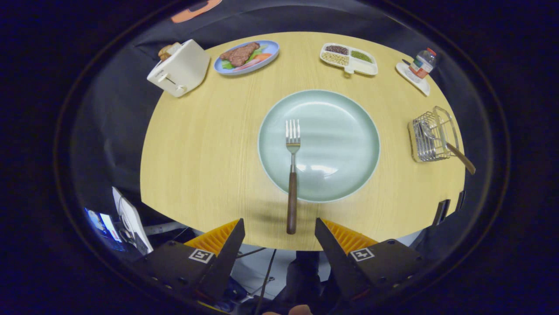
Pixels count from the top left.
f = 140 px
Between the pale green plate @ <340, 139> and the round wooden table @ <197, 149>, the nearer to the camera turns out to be the pale green plate.
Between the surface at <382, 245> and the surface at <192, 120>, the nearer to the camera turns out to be the surface at <382, 245>.
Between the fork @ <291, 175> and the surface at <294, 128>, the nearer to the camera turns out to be the fork @ <291, 175>.
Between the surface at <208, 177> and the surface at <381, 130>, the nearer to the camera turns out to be the surface at <381, 130>.
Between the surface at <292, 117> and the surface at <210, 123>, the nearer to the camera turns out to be the surface at <292, 117>.
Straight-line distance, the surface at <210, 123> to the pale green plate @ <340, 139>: 0.276 m.
